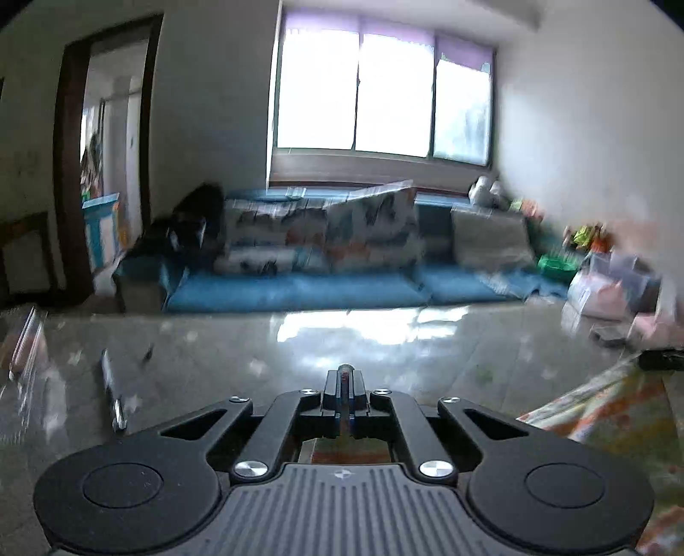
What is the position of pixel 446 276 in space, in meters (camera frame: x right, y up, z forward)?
(0.557, 0.139, 1.678)

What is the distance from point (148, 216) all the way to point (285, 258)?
1036 mm

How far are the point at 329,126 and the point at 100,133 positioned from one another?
283.4 cm

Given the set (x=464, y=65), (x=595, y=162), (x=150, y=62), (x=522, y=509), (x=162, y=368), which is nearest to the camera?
(x=522, y=509)

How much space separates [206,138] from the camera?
63.75 inches

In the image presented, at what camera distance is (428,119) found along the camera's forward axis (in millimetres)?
2508

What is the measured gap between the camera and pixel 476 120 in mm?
2569

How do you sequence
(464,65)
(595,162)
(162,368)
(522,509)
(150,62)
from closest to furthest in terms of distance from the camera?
(522,509) → (162,368) → (150,62) → (595,162) → (464,65)

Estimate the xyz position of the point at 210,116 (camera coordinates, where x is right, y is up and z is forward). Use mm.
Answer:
(-808, 1123, 1572)

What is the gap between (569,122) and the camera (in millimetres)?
1667

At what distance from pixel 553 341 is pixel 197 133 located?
201.0 centimetres

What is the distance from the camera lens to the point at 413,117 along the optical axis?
8.162ft

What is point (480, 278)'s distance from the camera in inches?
65.87

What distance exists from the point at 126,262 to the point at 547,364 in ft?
4.51

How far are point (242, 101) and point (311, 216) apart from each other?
87.1 cm

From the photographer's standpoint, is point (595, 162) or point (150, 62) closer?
point (150, 62)

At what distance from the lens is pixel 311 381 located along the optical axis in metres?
0.31

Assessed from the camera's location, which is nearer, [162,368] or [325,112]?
[162,368]

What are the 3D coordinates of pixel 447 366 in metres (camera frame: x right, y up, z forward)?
(0.118, -0.073, 0.343)

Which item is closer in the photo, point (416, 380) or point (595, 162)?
point (416, 380)

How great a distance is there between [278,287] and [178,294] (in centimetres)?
45.4

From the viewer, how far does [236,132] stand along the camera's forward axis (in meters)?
1.65

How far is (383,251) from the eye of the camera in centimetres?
176.8
